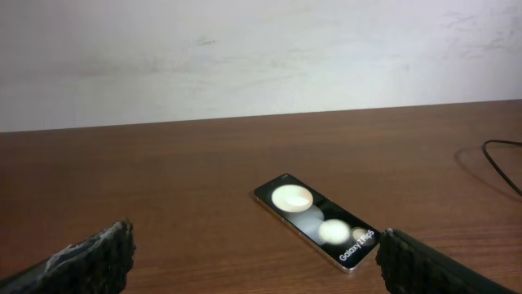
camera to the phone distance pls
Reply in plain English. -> Close to 12 inches.
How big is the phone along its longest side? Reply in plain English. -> Best guess, 7 inches.
